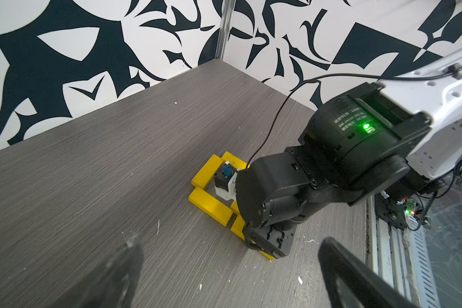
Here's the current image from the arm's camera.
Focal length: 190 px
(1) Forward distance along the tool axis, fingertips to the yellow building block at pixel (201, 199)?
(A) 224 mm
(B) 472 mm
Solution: A
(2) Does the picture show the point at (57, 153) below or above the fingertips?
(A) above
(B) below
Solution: A
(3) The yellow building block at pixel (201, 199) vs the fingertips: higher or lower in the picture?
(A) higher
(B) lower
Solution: A
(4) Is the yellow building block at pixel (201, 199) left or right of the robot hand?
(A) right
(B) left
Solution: B
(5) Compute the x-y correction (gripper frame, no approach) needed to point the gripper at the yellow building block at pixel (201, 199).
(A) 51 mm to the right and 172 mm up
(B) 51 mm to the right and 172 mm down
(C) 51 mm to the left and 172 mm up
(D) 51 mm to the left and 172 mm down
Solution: D
